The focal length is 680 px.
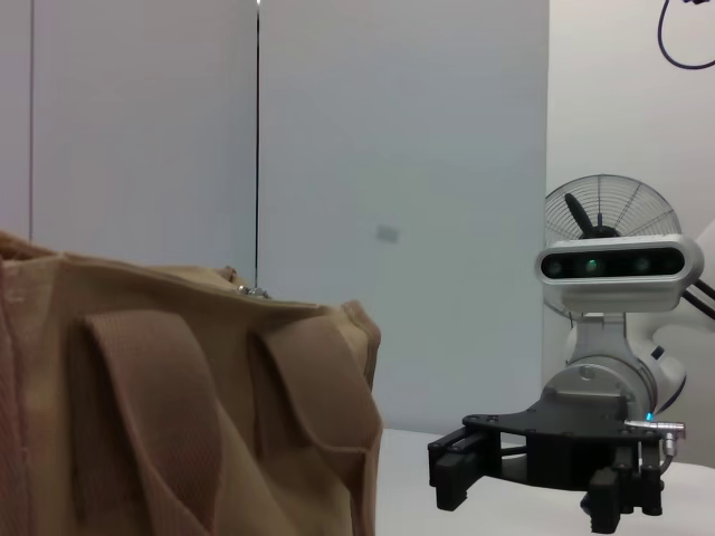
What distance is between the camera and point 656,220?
259.9cm

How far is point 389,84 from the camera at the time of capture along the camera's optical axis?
970 mm

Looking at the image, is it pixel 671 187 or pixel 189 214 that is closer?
pixel 189 214

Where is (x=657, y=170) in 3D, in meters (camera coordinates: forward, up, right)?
(2.539, 0.373, 1.135)

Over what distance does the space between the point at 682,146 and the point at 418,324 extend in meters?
1.97

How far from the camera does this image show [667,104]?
252.0 centimetres

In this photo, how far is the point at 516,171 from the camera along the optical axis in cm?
91.4

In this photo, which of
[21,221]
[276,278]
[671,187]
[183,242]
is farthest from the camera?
[671,187]

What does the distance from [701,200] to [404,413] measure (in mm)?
1976

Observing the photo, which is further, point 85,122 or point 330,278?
point 330,278

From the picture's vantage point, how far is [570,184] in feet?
8.85

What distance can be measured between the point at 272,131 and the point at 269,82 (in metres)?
0.07

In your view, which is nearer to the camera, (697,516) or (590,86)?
(697,516)

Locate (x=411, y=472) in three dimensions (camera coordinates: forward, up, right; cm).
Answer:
(78.9, -23.4, 7.1)

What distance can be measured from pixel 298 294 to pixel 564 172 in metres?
1.92

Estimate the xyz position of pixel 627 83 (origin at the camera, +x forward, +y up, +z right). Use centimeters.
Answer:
(255.5, 70.0, 103.0)

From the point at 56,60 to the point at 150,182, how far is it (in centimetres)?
17.9

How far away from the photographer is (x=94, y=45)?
69.5cm

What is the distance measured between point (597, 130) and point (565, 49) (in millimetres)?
330

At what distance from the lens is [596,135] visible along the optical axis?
2.61 meters

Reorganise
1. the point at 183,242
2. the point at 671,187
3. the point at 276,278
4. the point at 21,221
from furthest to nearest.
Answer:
the point at 671,187
the point at 276,278
the point at 183,242
the point at 21,221

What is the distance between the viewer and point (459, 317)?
3.118 feet

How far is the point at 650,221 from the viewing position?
259.6cm
